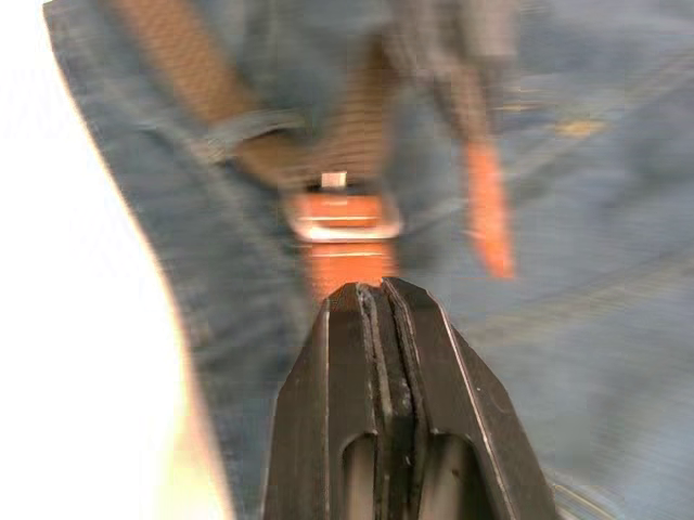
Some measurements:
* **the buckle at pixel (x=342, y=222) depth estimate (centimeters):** 11.8
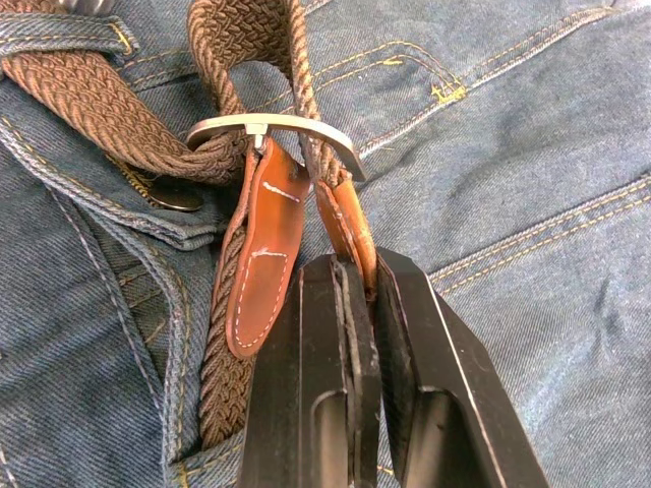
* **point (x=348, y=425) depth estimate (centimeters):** 6.0
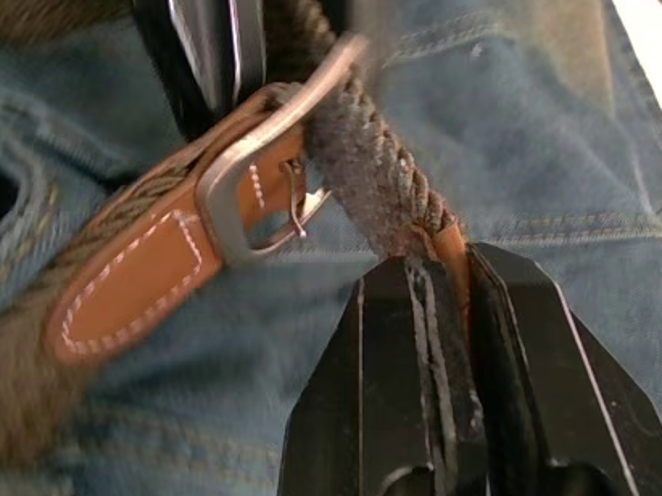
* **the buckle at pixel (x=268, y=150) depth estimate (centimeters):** 10.2
